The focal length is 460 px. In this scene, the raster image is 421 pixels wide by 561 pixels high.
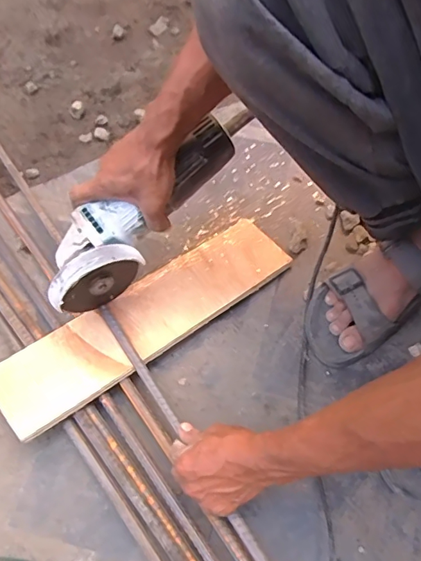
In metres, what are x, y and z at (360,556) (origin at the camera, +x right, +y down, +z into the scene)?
(0.166, 0.306, 0.451)

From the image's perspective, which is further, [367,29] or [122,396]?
[122,396]

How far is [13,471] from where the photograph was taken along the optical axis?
0.550 metres

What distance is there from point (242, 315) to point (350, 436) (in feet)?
1.075

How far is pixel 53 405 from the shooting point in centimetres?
53.0

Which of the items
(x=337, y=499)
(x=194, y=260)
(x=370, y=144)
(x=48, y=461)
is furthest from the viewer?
(x=194, y=260)

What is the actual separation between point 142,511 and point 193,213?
0.382 meters

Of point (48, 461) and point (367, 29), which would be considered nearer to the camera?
point (367, 29)

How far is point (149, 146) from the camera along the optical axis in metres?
0.498

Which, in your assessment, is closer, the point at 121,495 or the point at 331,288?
the point at 121,495

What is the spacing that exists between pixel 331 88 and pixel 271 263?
1.093 ft

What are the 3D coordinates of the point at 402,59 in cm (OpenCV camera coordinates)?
(13.4, -14.7, 33.6)

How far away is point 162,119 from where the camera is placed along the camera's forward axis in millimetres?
486

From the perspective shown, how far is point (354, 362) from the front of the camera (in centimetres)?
57.9

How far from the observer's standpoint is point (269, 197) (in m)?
0.701

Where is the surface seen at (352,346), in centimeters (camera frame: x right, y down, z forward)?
(18.2, 8.7, 56.7)

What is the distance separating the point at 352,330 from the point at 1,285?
47.9cm

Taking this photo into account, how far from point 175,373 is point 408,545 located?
34.6cm

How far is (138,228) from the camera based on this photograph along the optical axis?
1.860 ft

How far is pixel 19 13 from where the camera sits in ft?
3.573

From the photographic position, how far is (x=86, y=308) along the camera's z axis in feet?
1.944

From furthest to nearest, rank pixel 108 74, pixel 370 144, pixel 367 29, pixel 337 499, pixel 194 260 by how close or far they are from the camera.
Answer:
pixel 108 74 > pixel 194 260 > pixel 337 499 > pixel 370 144 > pixel 367 29

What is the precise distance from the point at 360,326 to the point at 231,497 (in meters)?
0.266
